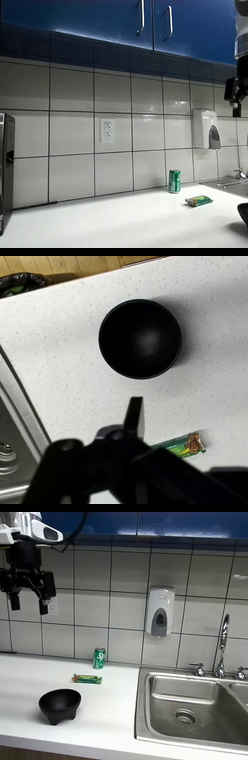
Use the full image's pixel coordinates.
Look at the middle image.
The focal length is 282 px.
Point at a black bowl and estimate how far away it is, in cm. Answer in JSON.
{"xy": [140, 338], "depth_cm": 46.9}
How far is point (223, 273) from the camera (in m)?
0.435
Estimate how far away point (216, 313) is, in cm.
46.1
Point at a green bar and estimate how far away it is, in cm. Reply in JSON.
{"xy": [181, 446], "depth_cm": 55.8}
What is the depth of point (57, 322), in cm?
45.7
